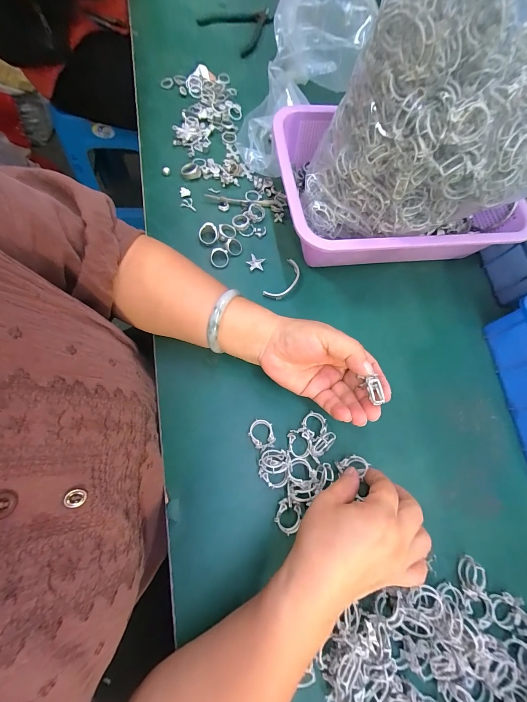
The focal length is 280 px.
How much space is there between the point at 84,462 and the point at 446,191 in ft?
1.195

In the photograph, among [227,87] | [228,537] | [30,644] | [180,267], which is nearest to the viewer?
[30,644]

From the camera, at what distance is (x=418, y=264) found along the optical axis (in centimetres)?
40.3

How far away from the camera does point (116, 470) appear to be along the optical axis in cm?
20.7

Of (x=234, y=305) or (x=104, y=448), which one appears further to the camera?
(x=234, y=305)

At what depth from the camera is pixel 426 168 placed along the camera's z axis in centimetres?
25.0

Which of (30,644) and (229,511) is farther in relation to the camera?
(229,511)

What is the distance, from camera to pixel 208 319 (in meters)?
0.271

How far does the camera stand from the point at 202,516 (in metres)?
0.268

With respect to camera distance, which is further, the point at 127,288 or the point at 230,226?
the point at 230,226

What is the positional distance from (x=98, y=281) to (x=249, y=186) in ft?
0.902

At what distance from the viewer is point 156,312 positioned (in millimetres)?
280

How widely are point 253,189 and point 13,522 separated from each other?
43.4 cm

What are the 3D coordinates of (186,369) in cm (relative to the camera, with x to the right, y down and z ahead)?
(-8.8, 2.1, 32.4)

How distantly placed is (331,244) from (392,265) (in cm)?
14.5

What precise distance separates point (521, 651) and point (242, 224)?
1.744 feet

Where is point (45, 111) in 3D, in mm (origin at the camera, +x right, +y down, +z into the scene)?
(-913, -1005, 1187)

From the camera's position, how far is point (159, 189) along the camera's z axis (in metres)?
0.395

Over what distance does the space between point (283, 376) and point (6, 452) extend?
0.652 ft

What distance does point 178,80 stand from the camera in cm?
45.7

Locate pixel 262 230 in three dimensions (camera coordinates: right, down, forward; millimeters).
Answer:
(-1, -166, 390)

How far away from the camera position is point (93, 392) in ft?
0.653

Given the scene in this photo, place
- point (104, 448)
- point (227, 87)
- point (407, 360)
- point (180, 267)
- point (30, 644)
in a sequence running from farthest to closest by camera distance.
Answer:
1. point (227, 87)
2. point (407, 360)
3. point (180, 267)
4. point (104, 448)
5. point (30, 644)
